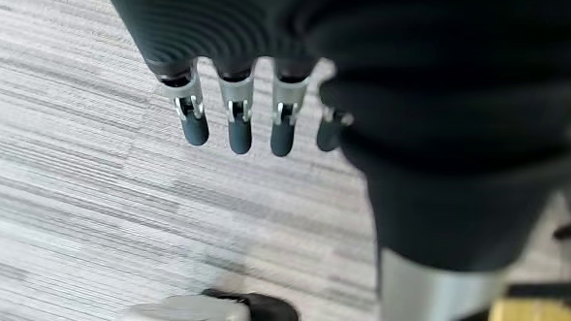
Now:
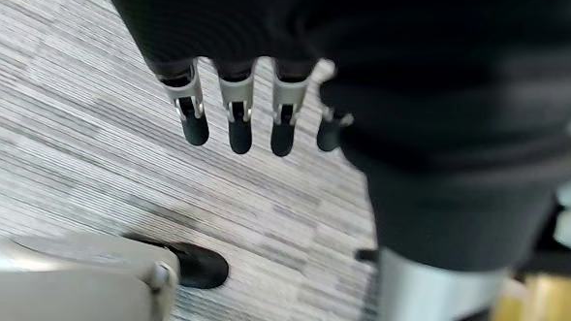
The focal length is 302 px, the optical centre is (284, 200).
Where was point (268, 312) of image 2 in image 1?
out of view
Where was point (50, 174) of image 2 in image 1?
[145, 246]
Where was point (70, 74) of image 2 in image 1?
[154, 165]
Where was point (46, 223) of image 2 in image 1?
[145, 289]
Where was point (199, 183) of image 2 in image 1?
[262, 238]
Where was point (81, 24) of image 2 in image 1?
[159, 126]
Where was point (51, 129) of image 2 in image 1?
[144, 211]
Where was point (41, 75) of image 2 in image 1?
[133, 170]
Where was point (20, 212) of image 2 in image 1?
[126, 282]
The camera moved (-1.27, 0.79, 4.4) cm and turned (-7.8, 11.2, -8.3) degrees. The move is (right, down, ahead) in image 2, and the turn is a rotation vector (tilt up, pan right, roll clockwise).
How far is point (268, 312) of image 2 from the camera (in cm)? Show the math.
Same point in image 1: out of view, so can't triangulate
Estimated depth ≈ 49.8 cm
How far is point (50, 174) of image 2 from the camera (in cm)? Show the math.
Same point in image 1: (145, 246)
Lens distortion: small
Without the rotation = (145, 246) rotated by (7.8, -11.2, 8.3) degrees = (64, 180)
Parallax in x = 64 − 50 = 14 px
Pixels from centre = 64 − 284 = -220 px
Depth = (focal length × move right − pixels from centre × move ahead) / parallax = (302 × (-1.27) − (-220) × 4.4) / 14 = (-383.54 − (-968)) / 14 = 584.46 / 14 = 41.7 cm
